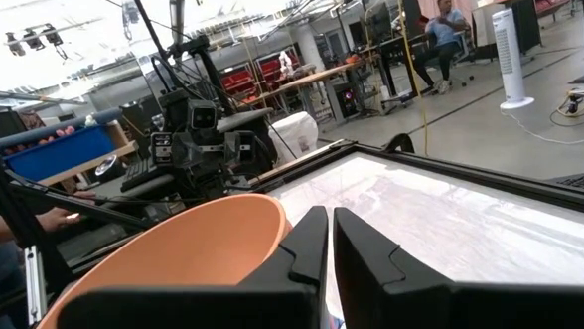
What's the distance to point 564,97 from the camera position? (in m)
Close to 3.069 m.
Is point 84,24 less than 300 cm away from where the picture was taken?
no
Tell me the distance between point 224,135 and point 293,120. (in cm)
Estimated: 291.8 cm.
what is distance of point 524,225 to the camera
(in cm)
Approximately 36.9 cm.
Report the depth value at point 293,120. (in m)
That's 3.486 m.
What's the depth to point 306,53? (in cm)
The camera is 537.4 cm from point 306,53.
